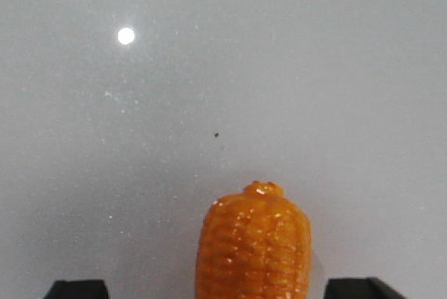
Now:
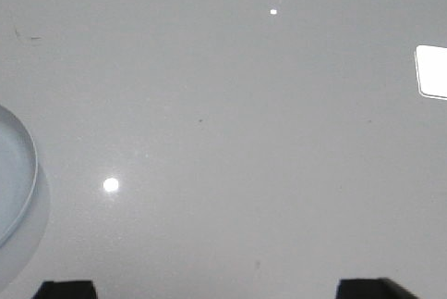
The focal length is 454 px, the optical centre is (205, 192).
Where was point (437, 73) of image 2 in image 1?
out of view
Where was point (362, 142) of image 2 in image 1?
out of view
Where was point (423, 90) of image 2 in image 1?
out of view
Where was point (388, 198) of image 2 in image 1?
out of view
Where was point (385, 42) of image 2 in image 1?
out of view
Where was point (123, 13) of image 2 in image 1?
out of view
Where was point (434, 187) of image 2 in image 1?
out of view
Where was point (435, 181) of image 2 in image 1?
out of view
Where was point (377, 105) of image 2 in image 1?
out of view
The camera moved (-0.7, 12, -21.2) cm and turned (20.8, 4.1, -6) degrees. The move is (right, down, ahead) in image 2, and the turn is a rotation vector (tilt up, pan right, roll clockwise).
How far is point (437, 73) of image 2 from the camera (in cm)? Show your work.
Match in image 1: out of view, so can't triangulate
Estimated depth ~ 47.6 cm
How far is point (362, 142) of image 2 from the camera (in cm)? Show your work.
Match in image 1: out of view, so can't triangulate
Estimated depth ~ 42.5 cm
